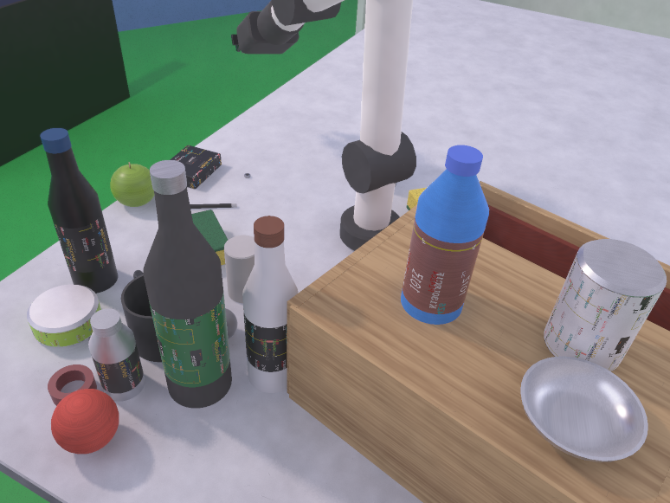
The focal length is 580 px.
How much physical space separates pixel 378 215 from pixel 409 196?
128 millimetres

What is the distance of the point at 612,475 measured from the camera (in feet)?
1.54

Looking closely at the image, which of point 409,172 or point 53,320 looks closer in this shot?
point 53,320

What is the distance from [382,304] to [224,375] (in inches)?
8.16

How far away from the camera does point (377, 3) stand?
0.69m

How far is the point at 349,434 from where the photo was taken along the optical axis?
637 mm

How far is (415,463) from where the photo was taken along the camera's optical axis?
0.58 metres

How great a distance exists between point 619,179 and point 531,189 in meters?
0.19

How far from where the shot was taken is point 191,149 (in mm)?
1060

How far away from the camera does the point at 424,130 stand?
1.22 m

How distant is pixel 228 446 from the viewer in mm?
639

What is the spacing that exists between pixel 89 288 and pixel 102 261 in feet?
0.13

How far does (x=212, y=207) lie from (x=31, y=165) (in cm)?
180.9

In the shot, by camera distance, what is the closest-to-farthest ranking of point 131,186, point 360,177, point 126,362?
point 126,362
point 360,177
point 131,186

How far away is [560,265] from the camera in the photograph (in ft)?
2.56

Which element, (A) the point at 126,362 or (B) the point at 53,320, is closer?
(A) the point at 126,362

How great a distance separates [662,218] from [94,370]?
3.089 feet

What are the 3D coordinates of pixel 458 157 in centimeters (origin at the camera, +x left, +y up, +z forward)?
(-10.4, 7.9, 48.8)

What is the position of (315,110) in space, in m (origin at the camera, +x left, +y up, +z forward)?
(0.042, 0.305, 1.258)

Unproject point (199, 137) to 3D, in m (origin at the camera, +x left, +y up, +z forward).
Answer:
(0.620, 0.523, 2.660)

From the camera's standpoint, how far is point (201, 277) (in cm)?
55.8

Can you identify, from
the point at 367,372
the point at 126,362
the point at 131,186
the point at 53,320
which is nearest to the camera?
the point at 367,372
